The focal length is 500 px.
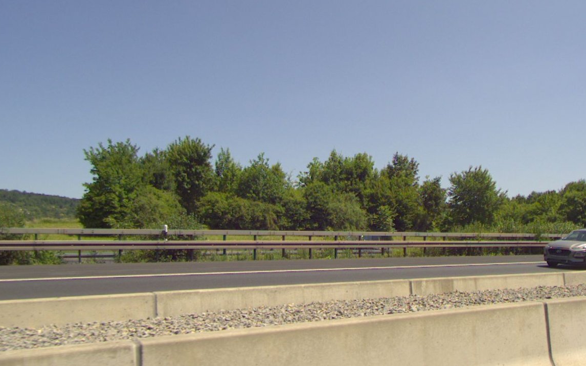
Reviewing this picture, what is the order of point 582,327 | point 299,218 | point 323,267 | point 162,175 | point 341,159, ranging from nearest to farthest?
point 582,327, point 323,267, point 299,218, point 162,175, point 341,159

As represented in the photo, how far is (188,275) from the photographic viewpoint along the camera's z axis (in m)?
13.0

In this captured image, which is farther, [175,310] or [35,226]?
[35,226]

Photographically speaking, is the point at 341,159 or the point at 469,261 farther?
the point at 341,159

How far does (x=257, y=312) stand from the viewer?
198 inches

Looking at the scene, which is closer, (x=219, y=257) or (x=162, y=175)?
(x=219, y=257)

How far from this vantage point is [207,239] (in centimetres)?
1940

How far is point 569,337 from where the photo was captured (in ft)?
14.7

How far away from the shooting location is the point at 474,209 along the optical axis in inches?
2213

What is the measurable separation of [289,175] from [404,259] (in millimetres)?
33029

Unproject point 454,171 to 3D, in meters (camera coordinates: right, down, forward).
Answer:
(18.79, -1.27, 58.55)

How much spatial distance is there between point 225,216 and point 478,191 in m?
29.0

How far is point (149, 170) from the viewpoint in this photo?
47.4m

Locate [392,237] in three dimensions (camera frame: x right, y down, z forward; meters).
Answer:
(4.75, 2.51, 23.74)

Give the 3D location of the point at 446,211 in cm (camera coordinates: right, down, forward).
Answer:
(1764, 322, 5761)

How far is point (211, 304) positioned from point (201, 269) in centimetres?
934

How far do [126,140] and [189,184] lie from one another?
11.0 metres

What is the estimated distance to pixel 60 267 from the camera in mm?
14165

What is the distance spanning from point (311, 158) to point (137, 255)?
134 feet

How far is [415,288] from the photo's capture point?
6.97m

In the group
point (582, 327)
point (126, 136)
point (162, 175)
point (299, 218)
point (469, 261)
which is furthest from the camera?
point (162, 175)

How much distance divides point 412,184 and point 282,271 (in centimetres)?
4390

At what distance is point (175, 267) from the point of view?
15065 mm
